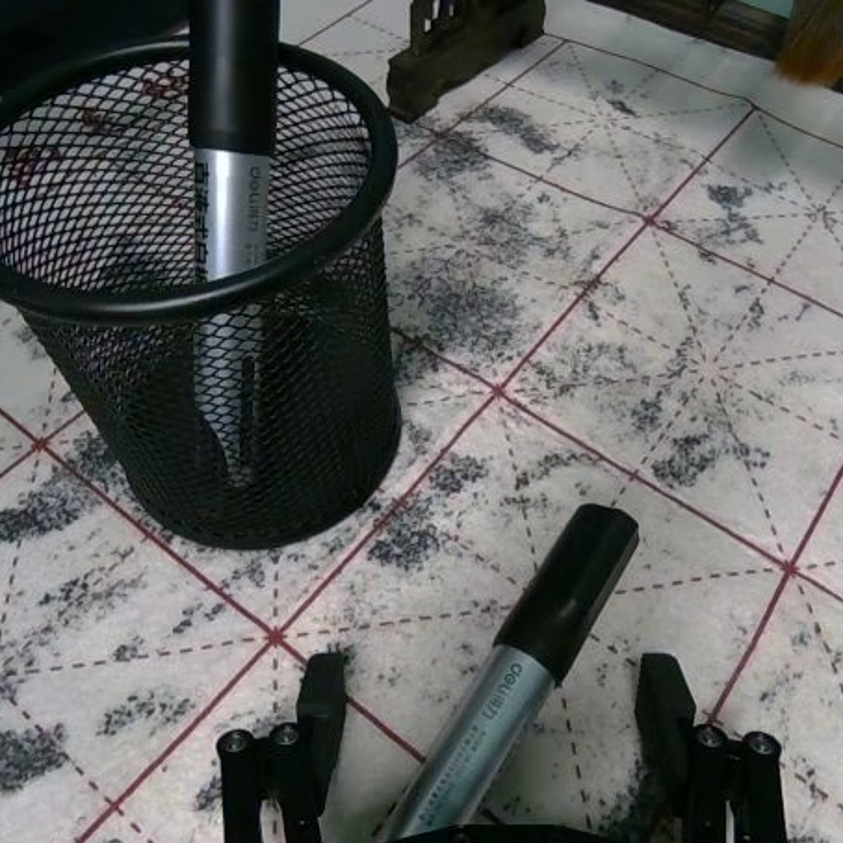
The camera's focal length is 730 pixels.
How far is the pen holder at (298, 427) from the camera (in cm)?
18.0
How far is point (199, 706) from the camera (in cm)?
18.0
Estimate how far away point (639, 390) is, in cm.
23.6
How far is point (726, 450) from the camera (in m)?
0.224
